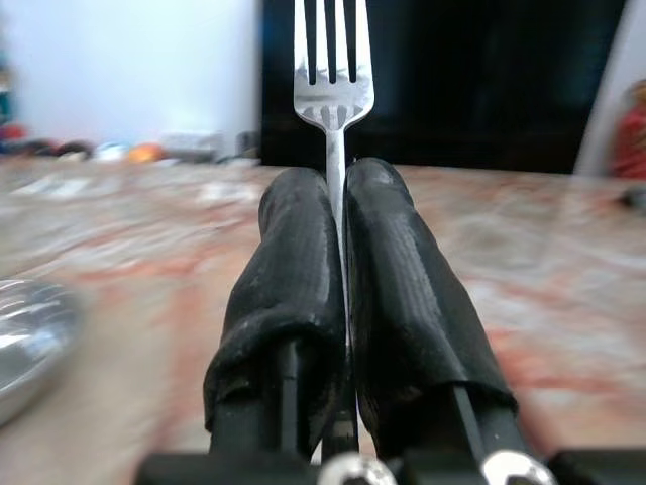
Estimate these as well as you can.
The fork at column 334, row 98 is how far from the camera in inches? No need to be exact. -> 4
The spot at pixel column 629, row 401 is how far from the camera in inches? No need to be exact. -> 12
The spot at pixel column 95, row 223 is how far from the camera in inches? No need to be exact. -> 22
The spot at pixel column 623, row 418 is how far from the camera in inches? No need to be exact. -> 11
The spot at pixel column 34, row 368 is how far from the camera in inches? No need to be exact. -> 9
